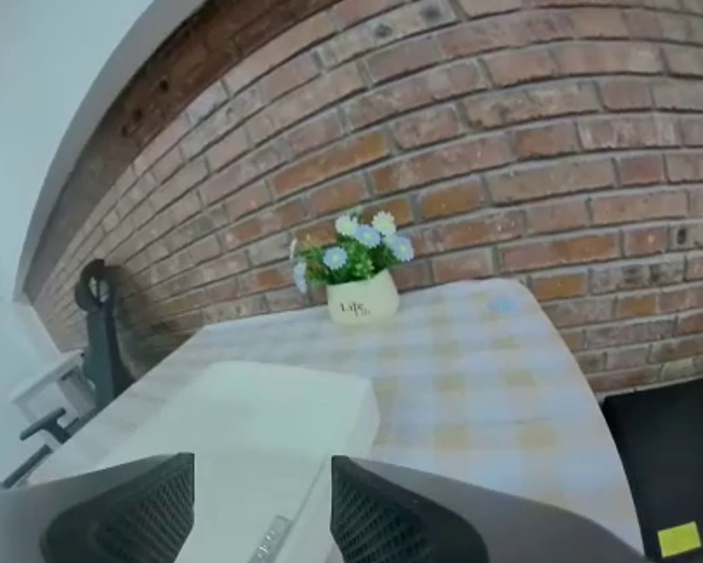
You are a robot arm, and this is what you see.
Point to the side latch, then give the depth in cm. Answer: column 264, row 546, 10.6 cm
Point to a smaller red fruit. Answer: I don't see a smaller red fruit.
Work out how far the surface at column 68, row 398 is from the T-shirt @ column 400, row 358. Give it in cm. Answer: I can't see the T-shirt here.
